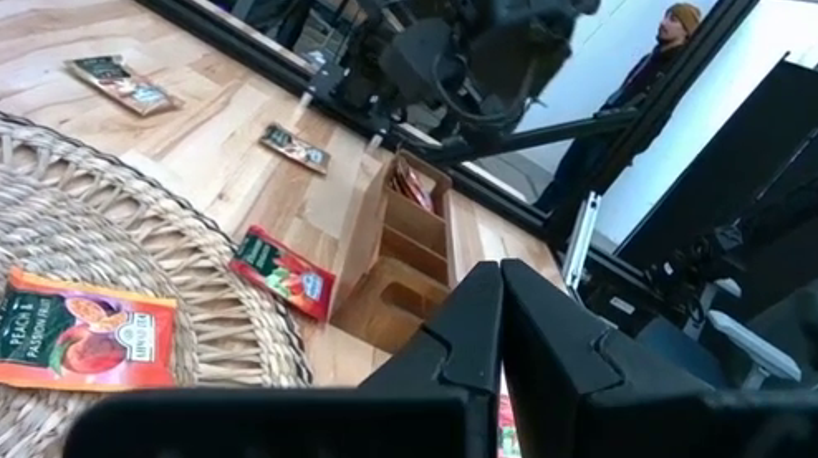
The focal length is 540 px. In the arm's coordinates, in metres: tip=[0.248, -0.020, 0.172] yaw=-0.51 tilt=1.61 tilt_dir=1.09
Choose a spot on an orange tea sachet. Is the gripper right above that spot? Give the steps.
Orange tea sachet: pixel (80, 336)
Going straight down, the gripper lands: below the image
Offset right in the image ≈ -0.105 m
Offset up in the image ≈ 0.111 m
Image right, in the arm's axes = (cos(yaw), sin(yaw)) = (cos(-0.51), sin(-0.51)) = (0.873, -0.488)
Image up, in the arm's axes = (-sin(yaw), cos(yaw)) = (0.488, 0.873)
Move = offset right × image right + offset up × image up = -0.105 × (0.873, -0.488) + 0.111 × (0.488, 0.873) = (-0.037, 0.148) m
Target = tip + move = (0.248, -0.020) + (-0.037, 0.148) = (0.211, 0.128) m
Length of the move = √((-0.037)² + 0.148²) = 0.153 m
Lined up (within 0.02 m)? 0.153 ≥ 0.02, so no
